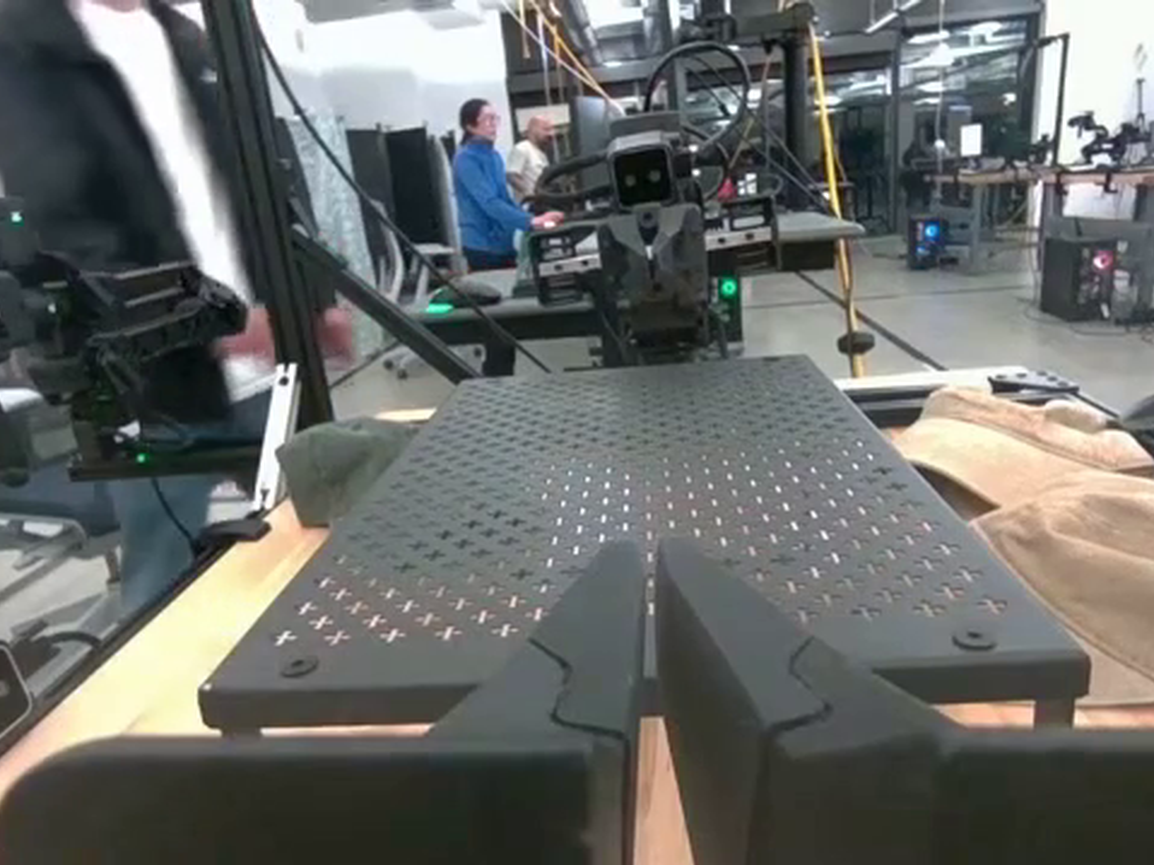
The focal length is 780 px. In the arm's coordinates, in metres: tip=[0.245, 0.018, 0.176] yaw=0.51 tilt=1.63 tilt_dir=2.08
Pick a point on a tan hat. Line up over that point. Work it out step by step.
Tan hat: at (1109, 543)
Going straight down, the gripper lands: below the picture
Offset right in the picture ≈ 0.235 m
Offset up in the picture ≈ 0.242 m
Picture right, in the arm's axes = (cos(yaw), sin(yaw)) = (cos(0.51), sin(0.51)) = (0.873, 0.488)
Picture up, in the arm's axes = (-sin(yaw), cos(yaw)) = (-0.488, 0.873)
Move = offset right × picture right + offset up × picture up = 0.235 × (0.873, 0.488) + 0.242 × (-0.488, 0.873) = (0.087, 0.326) m
Target = tip + move = (0.245, 0.018) + (0.087, 0.326) = (0.332, 0.344) m
Distance to move = √(0.087² + 0.326²) = 0.337 m
Lined up before moving (within 0.02 m)? 0.337 ≥ 0.02, so no
